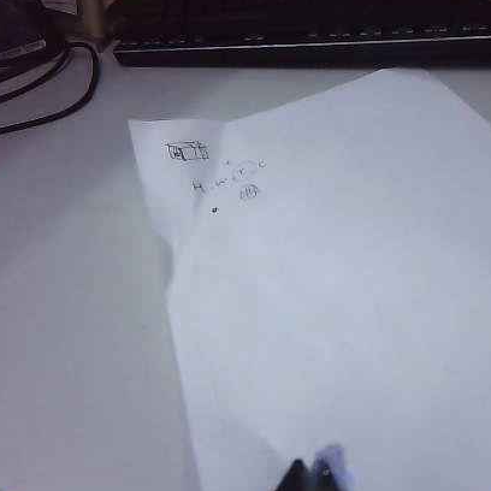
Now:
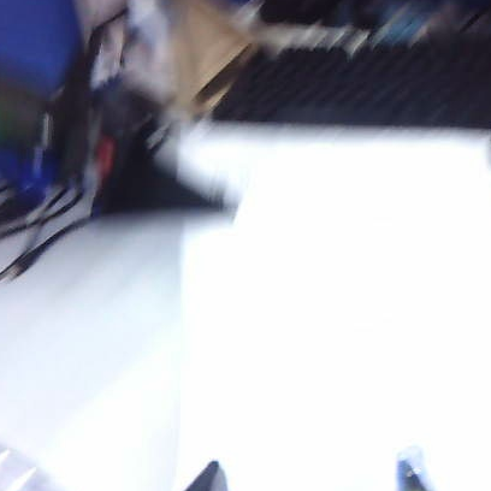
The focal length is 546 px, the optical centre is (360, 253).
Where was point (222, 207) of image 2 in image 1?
moved
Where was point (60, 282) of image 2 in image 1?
out of view
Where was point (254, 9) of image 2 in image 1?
out of view
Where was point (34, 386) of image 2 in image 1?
out of view
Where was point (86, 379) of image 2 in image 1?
out of view
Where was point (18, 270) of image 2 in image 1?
out of view
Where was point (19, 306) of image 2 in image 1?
out of view
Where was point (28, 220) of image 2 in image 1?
out of view
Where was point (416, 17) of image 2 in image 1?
out of view
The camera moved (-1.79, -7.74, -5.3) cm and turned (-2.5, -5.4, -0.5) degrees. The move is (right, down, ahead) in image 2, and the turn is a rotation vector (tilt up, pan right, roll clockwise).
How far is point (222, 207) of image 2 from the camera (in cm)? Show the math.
In image 1: it moved, so can't triangulate
Depth by eye: about 33.4 cm
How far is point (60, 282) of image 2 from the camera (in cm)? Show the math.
In image 1: out of view, so can't triangulate
Depth by eye: about 44.4 cm
